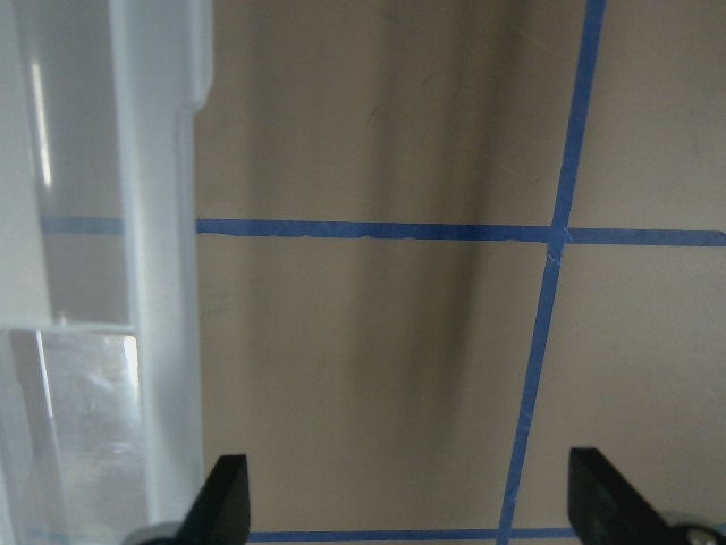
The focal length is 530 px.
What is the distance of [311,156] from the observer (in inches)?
11.61

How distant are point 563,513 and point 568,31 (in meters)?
0.337

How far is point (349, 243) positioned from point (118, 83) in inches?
5.91

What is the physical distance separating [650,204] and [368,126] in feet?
0.577

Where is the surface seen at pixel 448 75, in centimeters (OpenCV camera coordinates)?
(4.5, -10.6, 28.3)

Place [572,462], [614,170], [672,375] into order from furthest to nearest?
[672,375] > [614,170] > [572,462]

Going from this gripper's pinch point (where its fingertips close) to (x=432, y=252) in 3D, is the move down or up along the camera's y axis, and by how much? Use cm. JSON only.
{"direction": "up", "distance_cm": 7.0}

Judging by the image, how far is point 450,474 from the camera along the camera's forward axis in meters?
0.381

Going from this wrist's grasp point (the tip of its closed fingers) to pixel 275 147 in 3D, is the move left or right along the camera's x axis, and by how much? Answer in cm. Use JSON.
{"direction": "left", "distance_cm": 6.2}

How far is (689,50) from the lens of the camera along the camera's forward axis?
28.5 cm

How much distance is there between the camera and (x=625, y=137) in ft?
0.986

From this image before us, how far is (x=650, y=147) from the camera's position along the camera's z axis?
303 mm

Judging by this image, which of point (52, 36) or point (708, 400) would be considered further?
point (708, 400)

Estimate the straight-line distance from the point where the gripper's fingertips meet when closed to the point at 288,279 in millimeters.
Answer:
179

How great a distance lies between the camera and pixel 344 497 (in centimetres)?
38.4

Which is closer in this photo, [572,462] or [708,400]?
[572,462]

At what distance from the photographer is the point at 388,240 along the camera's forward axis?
1.033 ft

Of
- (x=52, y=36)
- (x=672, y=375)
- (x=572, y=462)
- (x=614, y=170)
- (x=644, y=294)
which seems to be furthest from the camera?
(x=672, y=375)

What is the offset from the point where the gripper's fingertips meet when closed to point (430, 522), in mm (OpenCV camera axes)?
(37, 131, 237)

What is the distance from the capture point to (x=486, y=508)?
1.294ft

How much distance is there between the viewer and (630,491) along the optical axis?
0.391 feet

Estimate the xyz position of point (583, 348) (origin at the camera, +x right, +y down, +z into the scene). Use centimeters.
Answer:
(14.4, 5.0, 34.9)

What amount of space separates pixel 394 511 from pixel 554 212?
9.60 inches

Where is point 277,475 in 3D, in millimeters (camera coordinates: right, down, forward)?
(-62, 143, 373)

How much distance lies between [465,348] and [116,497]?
0.877 ft

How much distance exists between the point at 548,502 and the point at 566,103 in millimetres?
287

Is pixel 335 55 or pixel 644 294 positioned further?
pixel 644 294
